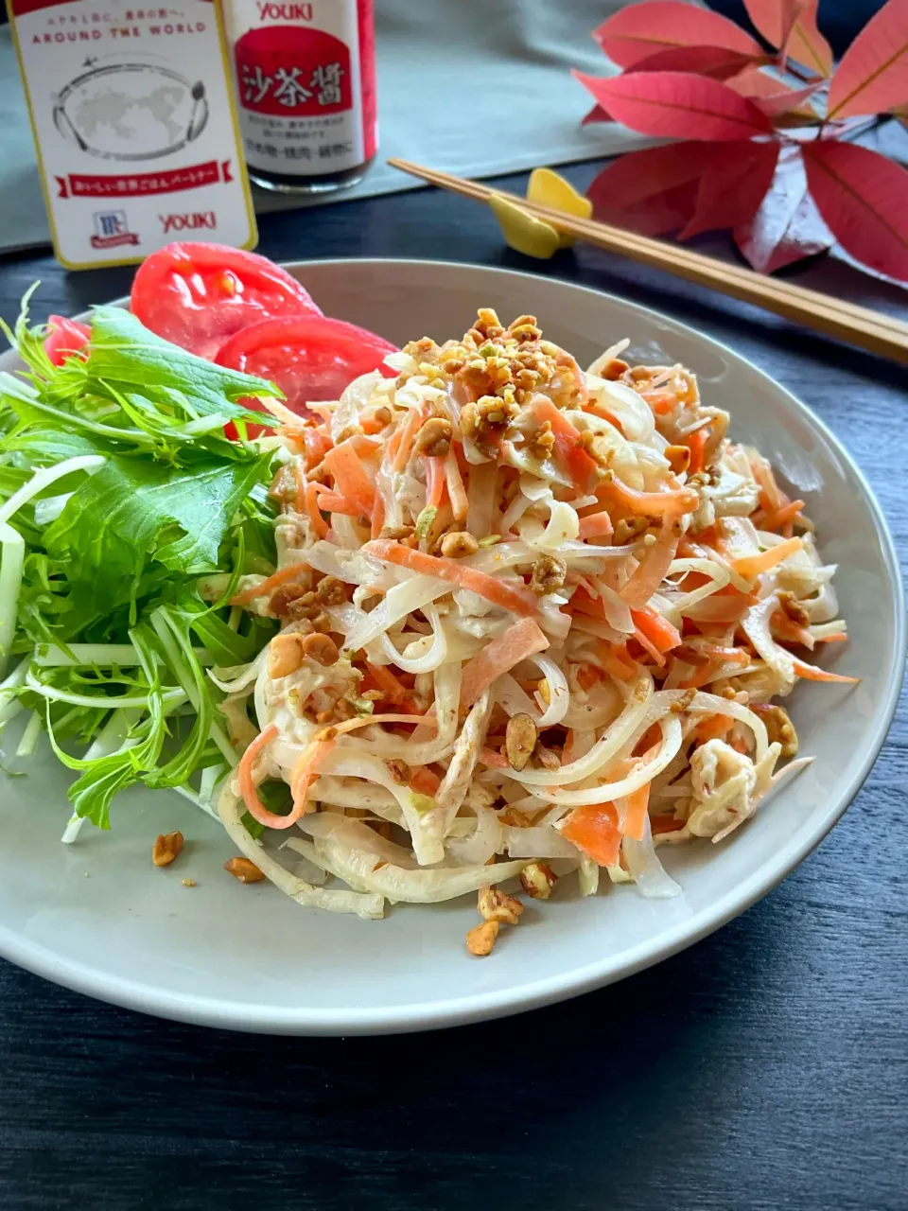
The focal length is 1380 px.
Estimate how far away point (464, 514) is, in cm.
33.3
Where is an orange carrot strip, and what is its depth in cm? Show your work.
Location: (454, 575)
Endpoints: (368, 543), (535, 605)
Span in pixels = sqrt((535 - 368)^2 + (605 - 543)^2) = 178 px
Real span: about 4.2 cm
Depth = focal length * real span / span in pixels = 1380 * 4.2 / 178 = 32.6 cm
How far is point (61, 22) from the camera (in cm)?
46.8
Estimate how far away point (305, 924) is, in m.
0.316
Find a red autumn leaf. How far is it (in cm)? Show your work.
Location: (678, 106)
Endpoints: (574, 74), (770, 125)
Span in pixels = sqrt((770 - 574)^2 + (125 - 74)^2) = 203 px
Real span: about 8.2 cm
Depth = focal length * real span / span in pixels = 1380 * 8.2 / 203 = 55.7 cm
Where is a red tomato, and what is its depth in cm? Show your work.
Location: (212, 294)
Endpoints: (130, 297), (306, 292)
Span in pixels = sqrt((306 - 130)^2 + (297 - 292)^2) = 176 px
Real span: about 5.4 cm
Depth = focal length * real span / span in pixels = 1380 * 5.4 / 176 = 42.3 cm
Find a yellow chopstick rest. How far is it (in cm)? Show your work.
Location: (557, 198)
Endpoints: (532, 169), (573, 242)
Span in pixels = sqrt((573 - 532)^2 + (242 - 169)^2) = 84 px
Real span: about 3.3 cm
Depth = focal length * real span / span in pixels = 1380 * 3.3 / 84 = 54.2 cm
